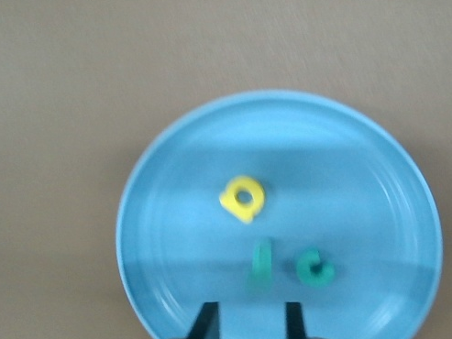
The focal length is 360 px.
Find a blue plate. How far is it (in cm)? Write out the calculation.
Location: (348, 197)
Edges: (127, 291), (425, 183)
Apparent span = sqrt((425 - 127)^2 + (291 - 183)^2) = 317 px
True span: about 19.3 cm
Distance from the camera = focal length * true span / apparent span = 360 * 19.3 / 317 = 21.9 cm
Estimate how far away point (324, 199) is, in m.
0.223
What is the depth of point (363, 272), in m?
0.231
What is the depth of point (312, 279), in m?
0.230
